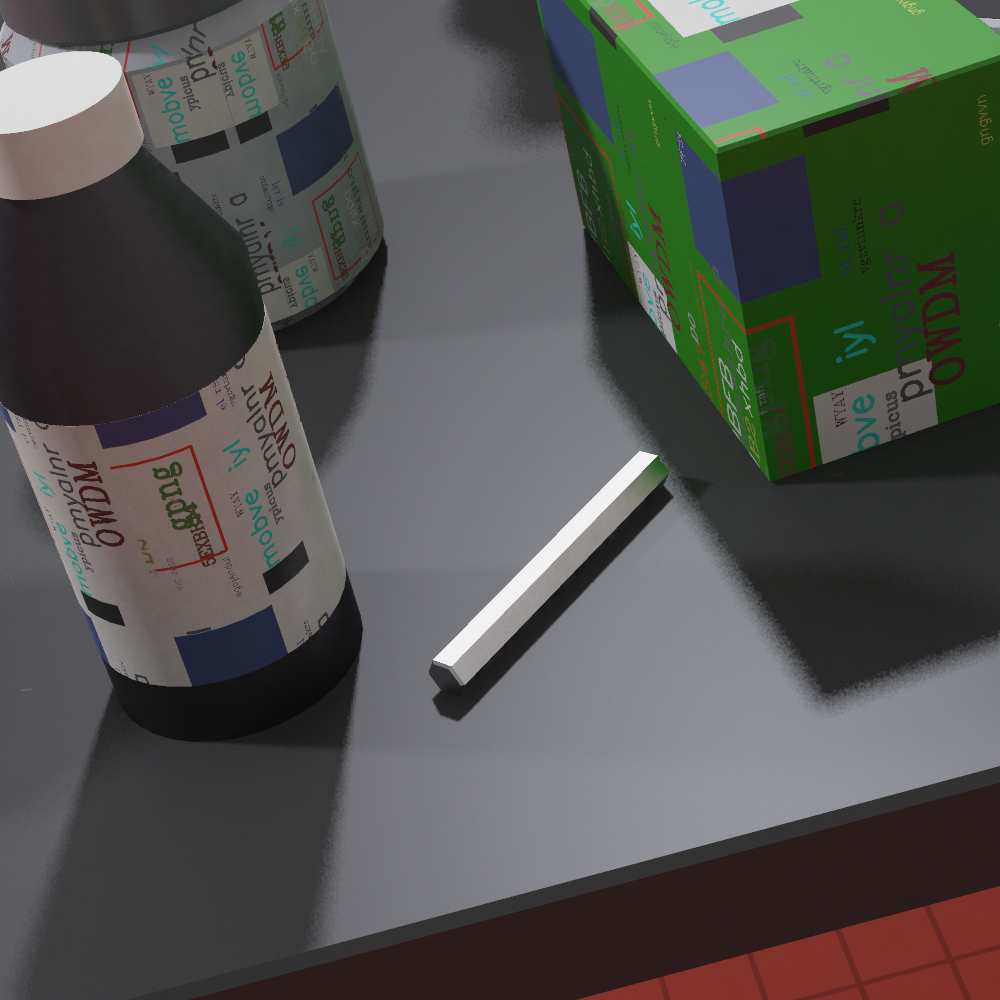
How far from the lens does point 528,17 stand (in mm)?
697

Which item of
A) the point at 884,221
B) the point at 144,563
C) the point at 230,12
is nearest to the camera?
the point at 144,563

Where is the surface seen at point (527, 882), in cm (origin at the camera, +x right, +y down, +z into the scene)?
(0.5, 6.8, 40.5)

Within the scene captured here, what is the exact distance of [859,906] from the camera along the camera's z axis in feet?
1.363

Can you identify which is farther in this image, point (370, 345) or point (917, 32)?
point (370, 345)

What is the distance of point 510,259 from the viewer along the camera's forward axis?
22.89 inches

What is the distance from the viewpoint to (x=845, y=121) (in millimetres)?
440

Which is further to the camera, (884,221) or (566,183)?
(566,183)

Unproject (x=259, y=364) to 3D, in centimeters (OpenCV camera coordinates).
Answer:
(-4.5, -2.5, 42.1)

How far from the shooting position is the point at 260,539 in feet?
1.415

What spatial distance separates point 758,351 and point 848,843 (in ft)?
0.357

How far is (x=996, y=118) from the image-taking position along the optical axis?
45.0 cm

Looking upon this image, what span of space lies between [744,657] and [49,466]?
13.8 cm

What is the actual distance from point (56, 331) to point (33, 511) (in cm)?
14.1

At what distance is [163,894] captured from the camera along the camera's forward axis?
421 millimetres

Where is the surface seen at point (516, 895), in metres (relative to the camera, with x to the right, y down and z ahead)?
(0.003, 0.070, 0.403)

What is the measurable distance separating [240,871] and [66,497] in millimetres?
77

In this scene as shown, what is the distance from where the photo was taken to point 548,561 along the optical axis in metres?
0.464

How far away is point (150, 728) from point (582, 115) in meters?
0.185

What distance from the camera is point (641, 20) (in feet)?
1.603

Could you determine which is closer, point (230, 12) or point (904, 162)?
point (904, 162)

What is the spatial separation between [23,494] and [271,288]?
8.0cm

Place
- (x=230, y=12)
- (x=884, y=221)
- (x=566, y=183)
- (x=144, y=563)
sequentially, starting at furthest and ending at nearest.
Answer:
(x=566, y=183) → (x=230, y=12) → (x=884, y=221) → (x=144, y=563)
